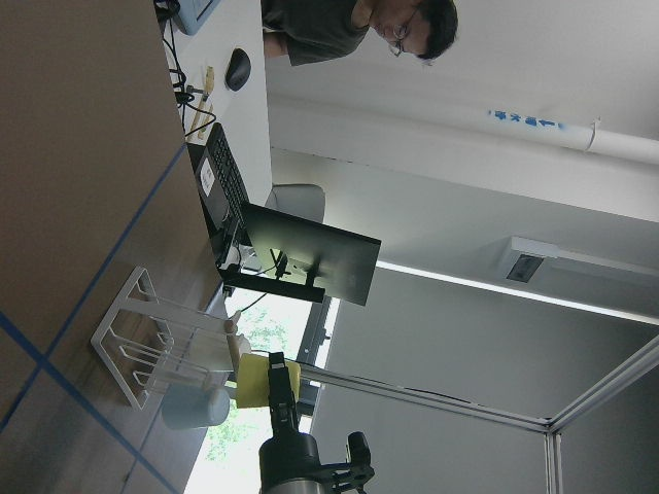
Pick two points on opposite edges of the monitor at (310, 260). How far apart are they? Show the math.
True size ≈ 31.2 cm
Edges: (251, 244), (371, 278)
Size in pixels = √((371 − 251)² + (278 − 244)²) = 125 px
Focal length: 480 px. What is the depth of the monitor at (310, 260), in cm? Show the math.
Depth = focal length × true size ÷ size in pixels = 480 × 31.2 ÷ 125 = 119.8 cm
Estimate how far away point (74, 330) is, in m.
0.583
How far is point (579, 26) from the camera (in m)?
2.301
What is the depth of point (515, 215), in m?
2.431
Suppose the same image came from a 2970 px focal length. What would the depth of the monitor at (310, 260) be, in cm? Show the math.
Depth = focal length × true size ÷ size in pixels = 2970 × 31.2 ÷ 125 = 741.3 cm
